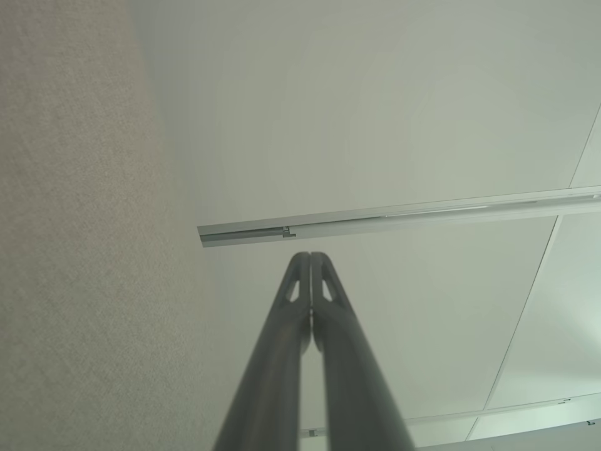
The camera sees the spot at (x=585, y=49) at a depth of 62 cm.
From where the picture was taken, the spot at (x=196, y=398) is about 35 cm away.
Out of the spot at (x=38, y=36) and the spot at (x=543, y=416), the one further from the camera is the spot at (x=543, y=416).
